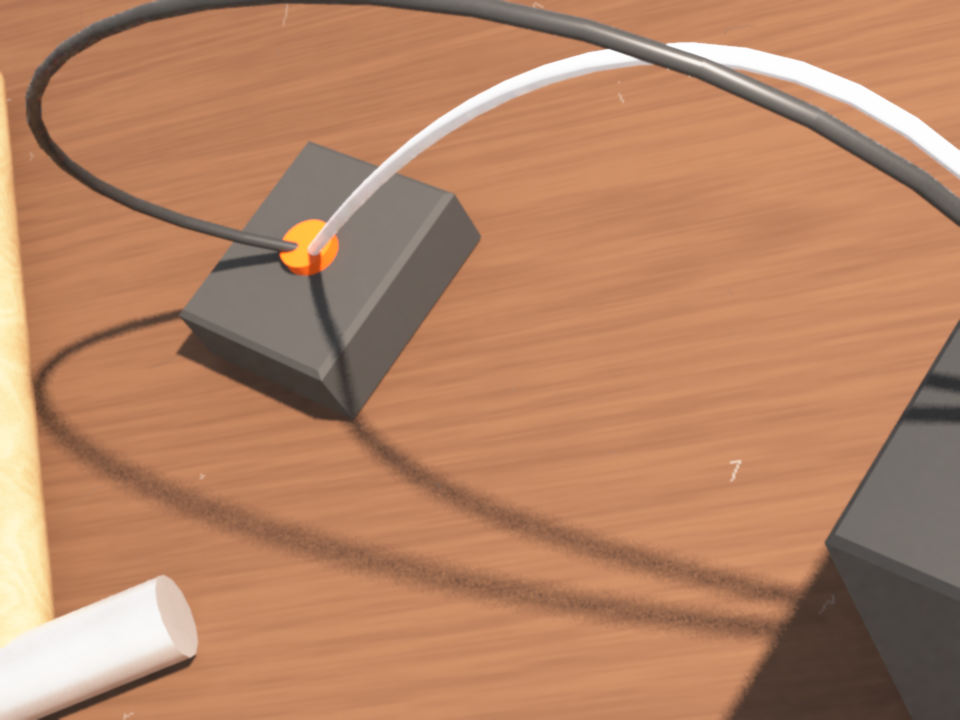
Depth reading at point (875,588)?
a. 10 cm b. 43 cm c. 5 cm d. 20 cm
b

Estimate the true distance between point (347,299) and point (939,715).
a. 13 cm b. 24 cm
b

From this vantage point, how far off is point (351,230)?
a. 303 cm b. 30 cm c. 140 cm d. 65 cm
d

distance from point (875,588) to point (857,617)?
a. 8 cm b. 11 cm
b

quick q: point (915,604) farther from cam than point (347,299)?
a. No b. Yes
a

Of the two, point (939,715) and point (431,302), which one is farther back?
a. point (939,715) b. point (431,302)
b

Is it more than 30 cm from the camera to point (857,617)?
a. Yes b. No
a

